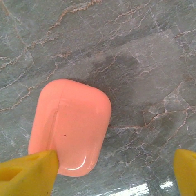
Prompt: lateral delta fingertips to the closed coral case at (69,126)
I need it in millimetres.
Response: It's 26 millimetres left.

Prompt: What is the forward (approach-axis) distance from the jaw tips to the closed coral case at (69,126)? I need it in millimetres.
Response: About 7 millimetres, forward only.

